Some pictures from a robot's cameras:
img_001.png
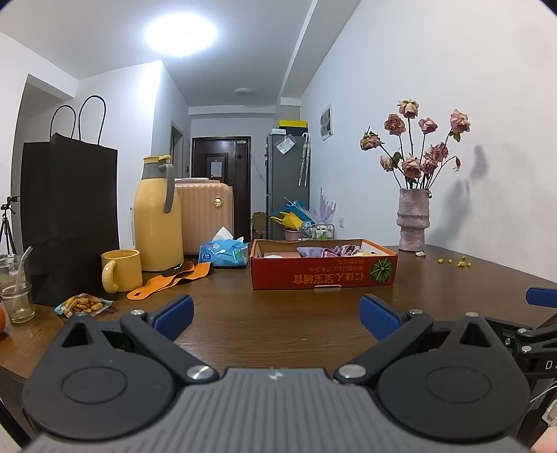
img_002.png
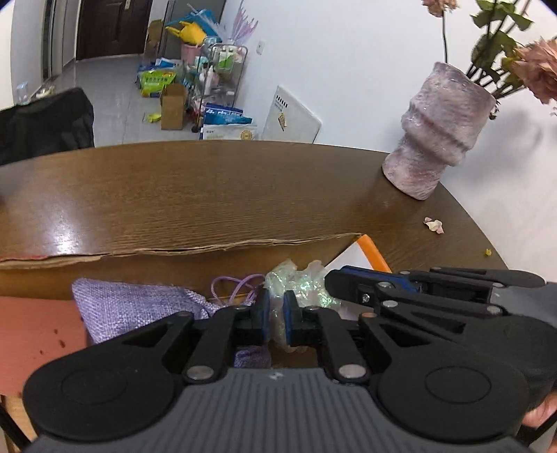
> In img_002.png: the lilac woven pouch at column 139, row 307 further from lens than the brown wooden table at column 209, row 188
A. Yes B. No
B.
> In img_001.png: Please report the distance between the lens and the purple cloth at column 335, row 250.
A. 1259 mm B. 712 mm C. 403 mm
B.
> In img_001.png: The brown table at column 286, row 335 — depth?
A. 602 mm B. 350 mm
B.
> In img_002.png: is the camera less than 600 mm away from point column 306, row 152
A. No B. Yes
B.
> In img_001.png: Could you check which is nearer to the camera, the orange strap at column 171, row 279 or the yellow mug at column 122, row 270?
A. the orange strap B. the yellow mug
B.
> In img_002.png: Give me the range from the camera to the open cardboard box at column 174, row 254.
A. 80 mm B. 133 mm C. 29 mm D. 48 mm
B.
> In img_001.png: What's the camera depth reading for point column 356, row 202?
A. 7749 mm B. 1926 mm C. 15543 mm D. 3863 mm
B.
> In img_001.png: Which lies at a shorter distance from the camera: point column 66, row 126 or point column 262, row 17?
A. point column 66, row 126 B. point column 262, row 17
B.
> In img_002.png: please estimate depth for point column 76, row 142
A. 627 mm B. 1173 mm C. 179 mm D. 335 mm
A.
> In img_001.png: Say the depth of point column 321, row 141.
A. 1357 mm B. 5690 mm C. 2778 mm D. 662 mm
C.
